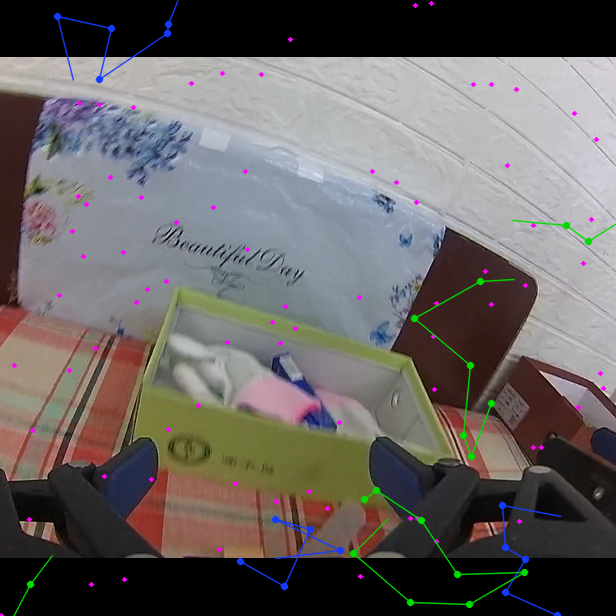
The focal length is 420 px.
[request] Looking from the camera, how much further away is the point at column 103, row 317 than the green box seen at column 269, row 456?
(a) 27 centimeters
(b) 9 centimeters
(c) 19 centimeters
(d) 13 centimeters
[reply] (d) 13 centimeters
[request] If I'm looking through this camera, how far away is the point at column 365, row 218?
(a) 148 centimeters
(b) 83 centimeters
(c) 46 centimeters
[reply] (c) 46 centimeters
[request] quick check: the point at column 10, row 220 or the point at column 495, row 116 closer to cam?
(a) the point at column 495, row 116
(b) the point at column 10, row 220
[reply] (b) the point at column 10, row 220
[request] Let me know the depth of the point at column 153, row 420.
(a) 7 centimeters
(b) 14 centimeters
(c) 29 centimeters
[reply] (c) 29 centimeters
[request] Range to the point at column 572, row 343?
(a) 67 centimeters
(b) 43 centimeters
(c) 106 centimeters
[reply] (a) 67 centimeters
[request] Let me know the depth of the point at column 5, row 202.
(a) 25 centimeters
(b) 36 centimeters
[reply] (b) 36 centimeters
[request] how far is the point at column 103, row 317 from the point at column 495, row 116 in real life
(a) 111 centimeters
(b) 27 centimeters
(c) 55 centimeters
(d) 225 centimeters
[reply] (c) 55 centimeters
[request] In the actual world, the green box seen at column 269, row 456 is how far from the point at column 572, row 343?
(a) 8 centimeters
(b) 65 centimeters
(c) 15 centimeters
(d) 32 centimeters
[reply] (b) 65 centimeters
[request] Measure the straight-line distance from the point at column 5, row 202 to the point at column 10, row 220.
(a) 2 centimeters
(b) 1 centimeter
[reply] (a) 2 centimeters
